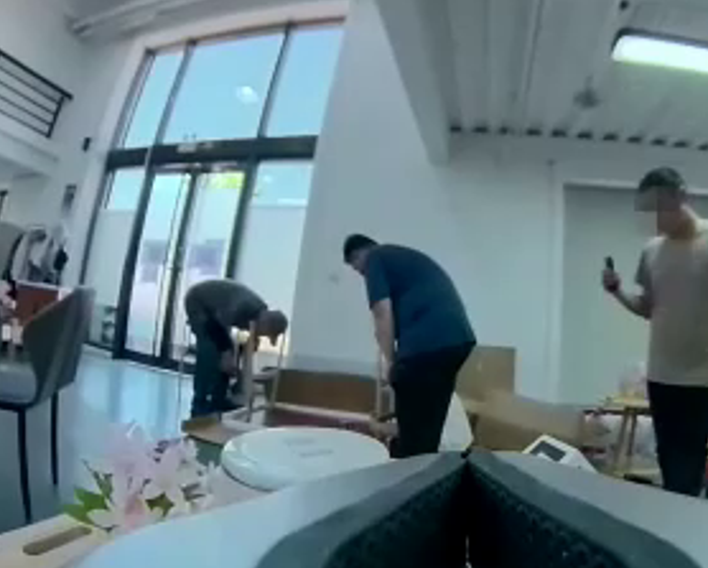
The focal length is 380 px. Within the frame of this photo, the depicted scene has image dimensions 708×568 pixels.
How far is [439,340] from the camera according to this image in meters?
1.77

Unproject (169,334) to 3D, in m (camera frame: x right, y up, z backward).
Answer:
(-1.996, -0.551, -4.138)

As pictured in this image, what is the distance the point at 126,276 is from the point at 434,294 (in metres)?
3.94

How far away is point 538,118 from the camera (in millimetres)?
2932

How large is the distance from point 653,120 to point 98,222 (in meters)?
6.28

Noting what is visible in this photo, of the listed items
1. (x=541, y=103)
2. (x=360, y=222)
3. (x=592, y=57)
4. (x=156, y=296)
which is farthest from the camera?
(x=156, y=296)

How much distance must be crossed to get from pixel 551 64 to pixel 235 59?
12.277 feet

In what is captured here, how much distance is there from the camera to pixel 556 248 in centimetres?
304.4

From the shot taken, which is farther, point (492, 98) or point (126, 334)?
point (126, 334)

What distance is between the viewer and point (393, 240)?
3397 millimetres

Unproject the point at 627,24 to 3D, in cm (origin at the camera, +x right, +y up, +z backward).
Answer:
(157.2, 159.4, -163.5)

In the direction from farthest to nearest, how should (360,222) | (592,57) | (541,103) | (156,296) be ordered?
1. (156,296)
2. (360,222)
3. (541,103)
4. (592,57)

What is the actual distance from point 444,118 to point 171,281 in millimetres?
3247

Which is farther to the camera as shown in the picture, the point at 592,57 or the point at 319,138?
the point at 319,138

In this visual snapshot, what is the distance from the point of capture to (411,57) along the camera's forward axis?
2073 millimetres

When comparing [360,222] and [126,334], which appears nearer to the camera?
[360,222]

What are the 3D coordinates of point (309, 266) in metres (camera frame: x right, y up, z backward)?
(-0.403, 0.158, -3.519)

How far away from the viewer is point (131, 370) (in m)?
3.90

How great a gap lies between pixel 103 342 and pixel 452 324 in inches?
174.33

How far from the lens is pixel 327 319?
3.43 metres

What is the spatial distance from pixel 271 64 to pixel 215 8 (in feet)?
4.32

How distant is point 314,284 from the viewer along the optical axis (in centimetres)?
349.1

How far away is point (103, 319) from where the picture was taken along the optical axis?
4489mm
